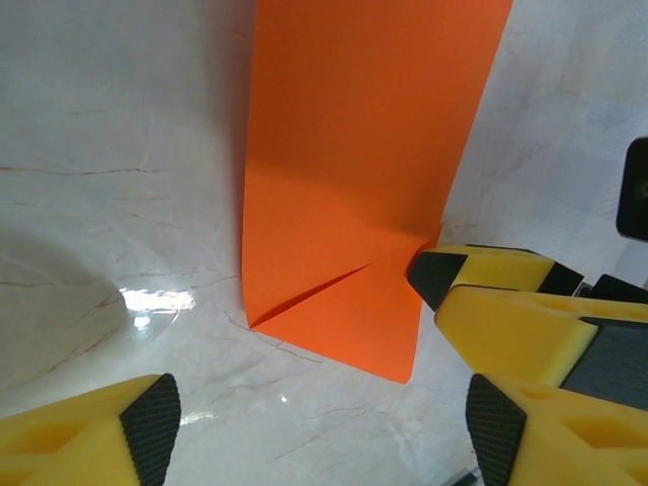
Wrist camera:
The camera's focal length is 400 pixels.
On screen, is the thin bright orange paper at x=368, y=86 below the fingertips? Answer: No.
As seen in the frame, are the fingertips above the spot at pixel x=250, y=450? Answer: Yes.
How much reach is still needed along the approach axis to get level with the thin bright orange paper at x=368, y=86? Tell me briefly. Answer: Roughly 56 mm.
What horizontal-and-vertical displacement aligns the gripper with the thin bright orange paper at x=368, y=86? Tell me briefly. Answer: 14 mm right and 63 mm up, then it's aligned.
